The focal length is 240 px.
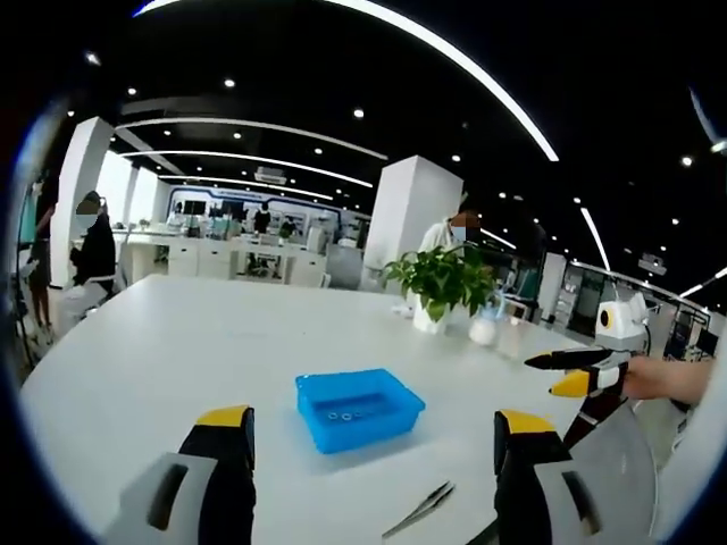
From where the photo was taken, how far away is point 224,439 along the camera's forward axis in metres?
0.064

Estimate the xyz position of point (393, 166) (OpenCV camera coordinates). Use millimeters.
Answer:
(291, -2161, 3577)

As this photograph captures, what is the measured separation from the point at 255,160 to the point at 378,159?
109.46 inches

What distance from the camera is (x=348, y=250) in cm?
289.9

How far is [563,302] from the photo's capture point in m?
4.438

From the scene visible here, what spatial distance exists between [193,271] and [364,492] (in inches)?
109.06

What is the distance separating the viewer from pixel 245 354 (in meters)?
0.441

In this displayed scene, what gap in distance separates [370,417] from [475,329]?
617 mm

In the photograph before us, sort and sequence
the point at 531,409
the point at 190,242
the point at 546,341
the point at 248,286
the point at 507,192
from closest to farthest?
the point at 531,409
the point at 248,286
the point at 546,341
the point at 190,242
the point at 507,192

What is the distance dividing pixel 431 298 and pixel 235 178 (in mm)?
5846

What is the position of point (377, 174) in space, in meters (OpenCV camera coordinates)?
(0.033, -2.596, 4.654)

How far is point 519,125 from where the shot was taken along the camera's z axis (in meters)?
1.751

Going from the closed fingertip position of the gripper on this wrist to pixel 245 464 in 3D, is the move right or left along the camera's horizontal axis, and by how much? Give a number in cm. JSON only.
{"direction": "left", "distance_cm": 4.8}

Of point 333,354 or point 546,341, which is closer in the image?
point 333,354

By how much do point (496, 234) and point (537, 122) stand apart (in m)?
3.481

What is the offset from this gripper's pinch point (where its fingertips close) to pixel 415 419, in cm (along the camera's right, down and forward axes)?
(5.6, 13.2, 21.4)

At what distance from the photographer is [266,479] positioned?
0.189 meters

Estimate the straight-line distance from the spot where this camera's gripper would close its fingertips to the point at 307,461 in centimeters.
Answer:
21.2

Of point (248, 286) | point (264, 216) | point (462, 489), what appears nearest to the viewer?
point (462, 489)

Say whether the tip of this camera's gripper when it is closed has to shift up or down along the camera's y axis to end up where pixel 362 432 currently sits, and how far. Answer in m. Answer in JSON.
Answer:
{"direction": "down", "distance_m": 0.119}

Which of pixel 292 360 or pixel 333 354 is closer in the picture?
pixel 292 360

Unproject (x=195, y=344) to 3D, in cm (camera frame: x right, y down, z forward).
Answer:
(-39.3, 10.7, 40.5)

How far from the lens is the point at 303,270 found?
2.857m

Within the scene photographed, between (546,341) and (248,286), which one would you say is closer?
(248,286)

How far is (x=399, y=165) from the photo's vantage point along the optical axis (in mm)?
3446

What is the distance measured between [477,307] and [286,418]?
72.6 cm

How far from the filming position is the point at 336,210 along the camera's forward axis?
16.310 feet
